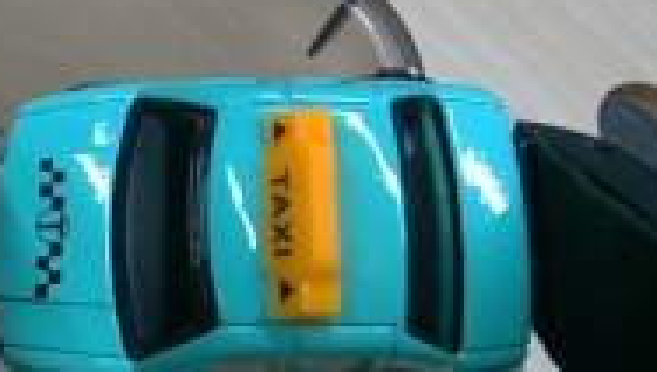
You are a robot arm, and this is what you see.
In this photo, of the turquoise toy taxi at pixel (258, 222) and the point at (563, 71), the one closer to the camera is the turquoise toy taxi at pixel (258, 222).
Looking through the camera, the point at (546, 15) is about 364 mm away.
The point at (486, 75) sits 344 mm from the camera.
